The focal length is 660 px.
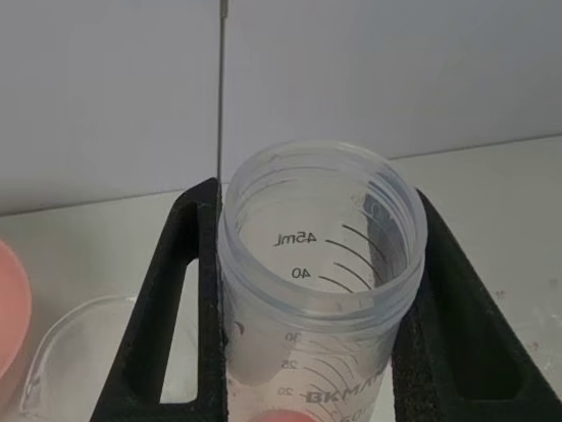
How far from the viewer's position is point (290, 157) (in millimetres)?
115

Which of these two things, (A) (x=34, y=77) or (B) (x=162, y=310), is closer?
(B) (x=162, y=310)

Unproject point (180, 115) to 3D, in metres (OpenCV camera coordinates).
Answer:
(-0.073, -0.068, 0.472)

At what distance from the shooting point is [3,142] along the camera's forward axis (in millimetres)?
442

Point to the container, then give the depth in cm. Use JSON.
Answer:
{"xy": [79, 337], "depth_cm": 43.0}

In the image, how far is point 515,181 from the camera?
562 millimetres

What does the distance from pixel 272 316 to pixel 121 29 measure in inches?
13.81

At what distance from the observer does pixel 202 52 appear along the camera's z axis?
0.439 m

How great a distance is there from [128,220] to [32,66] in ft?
0.459

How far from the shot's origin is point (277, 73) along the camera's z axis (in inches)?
18.51

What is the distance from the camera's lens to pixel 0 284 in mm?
388

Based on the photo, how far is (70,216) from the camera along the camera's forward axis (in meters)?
0.497

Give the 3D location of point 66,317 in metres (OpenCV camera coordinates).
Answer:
(-0.146, 0.072, 0.439)

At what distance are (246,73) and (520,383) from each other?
403 millimetres

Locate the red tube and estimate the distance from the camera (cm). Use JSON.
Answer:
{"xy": [303, 347], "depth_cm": 9.9}

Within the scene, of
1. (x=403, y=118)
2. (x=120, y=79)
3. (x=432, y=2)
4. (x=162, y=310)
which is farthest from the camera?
(x=403, y=118)

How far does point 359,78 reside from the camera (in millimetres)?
495

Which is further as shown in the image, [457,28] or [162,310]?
[457,28]

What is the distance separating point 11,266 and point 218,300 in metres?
0.313
